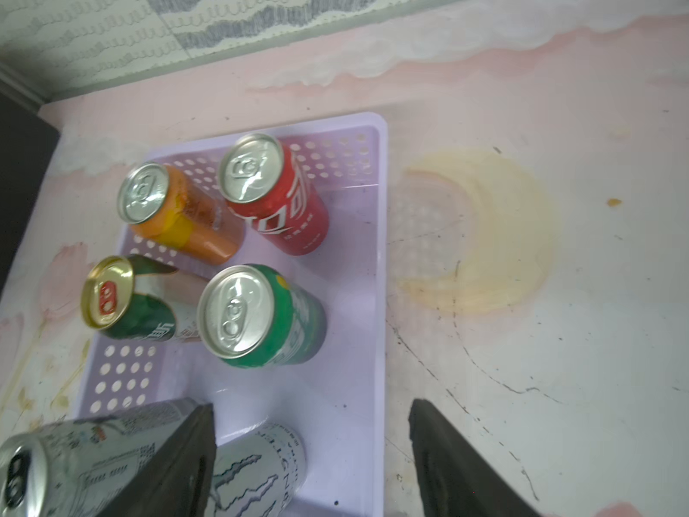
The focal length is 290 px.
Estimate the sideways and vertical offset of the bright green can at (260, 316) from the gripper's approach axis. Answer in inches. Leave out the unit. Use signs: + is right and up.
[-1.2, -1.0]

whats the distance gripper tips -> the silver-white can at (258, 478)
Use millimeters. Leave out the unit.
126

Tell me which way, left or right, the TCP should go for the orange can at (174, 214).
left

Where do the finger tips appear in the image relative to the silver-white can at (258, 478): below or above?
above

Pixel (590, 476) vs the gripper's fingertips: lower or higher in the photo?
lower

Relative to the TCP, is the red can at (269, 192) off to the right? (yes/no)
no

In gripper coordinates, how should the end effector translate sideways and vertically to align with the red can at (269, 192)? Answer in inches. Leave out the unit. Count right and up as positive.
[-1.2, 1.3]

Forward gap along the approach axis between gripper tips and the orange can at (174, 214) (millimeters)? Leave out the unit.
167

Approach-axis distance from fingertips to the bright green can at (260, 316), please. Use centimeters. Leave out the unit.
8.0

